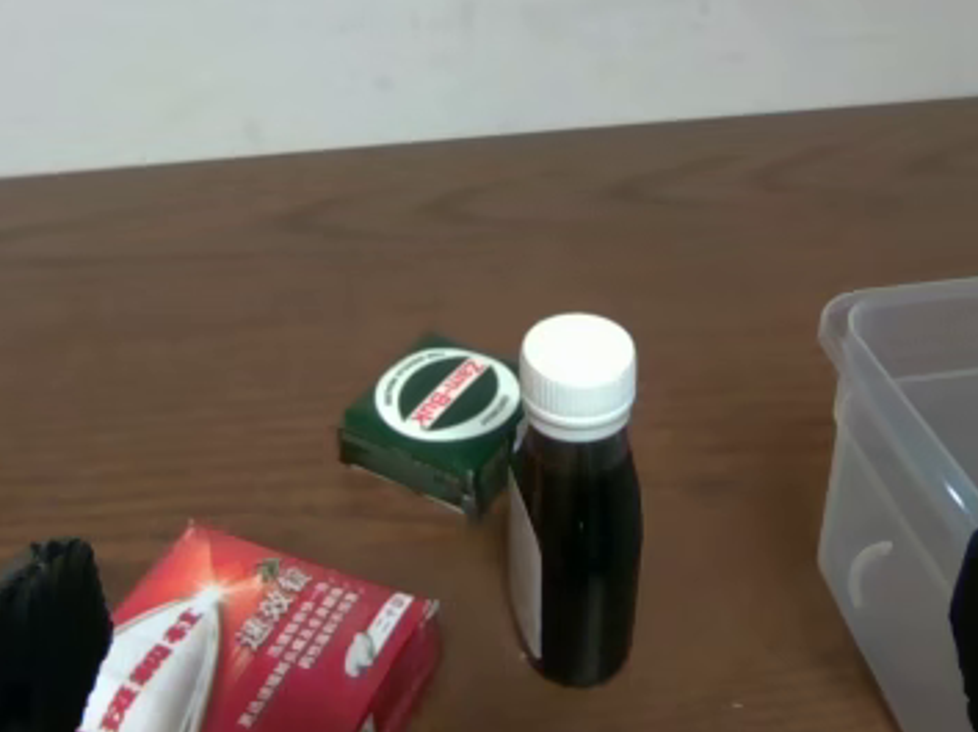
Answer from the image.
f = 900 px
(1) Which side edge of the image is the red box at (274, 656) close to, left or right?
Solution: left
(2) Would the horizontal pixel coordinate of the centre be larger than that of the red box at (274, 656)?
Solution: yes
